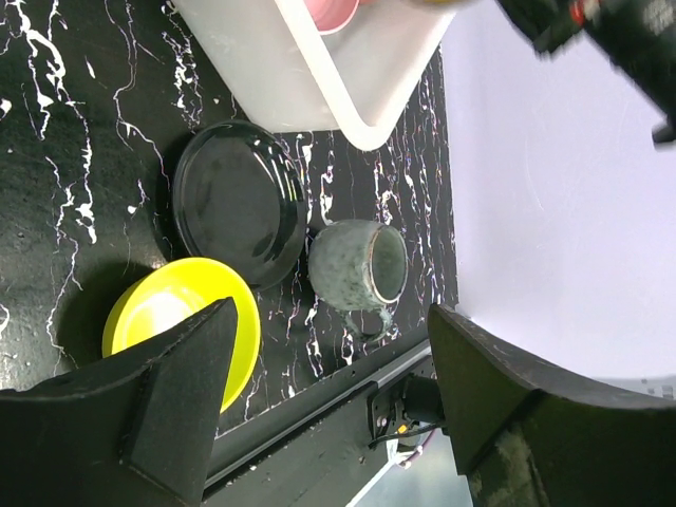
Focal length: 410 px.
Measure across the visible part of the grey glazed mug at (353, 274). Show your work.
Actual span: about 10.4 cm
Edges: (308, 260), (402, 291)
Apparent span = sqrt((402 - 308)^2 + (291 - 260)^2) = 99 px
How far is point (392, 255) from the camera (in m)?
0.443
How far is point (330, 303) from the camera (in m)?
0.431
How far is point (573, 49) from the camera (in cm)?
68.8
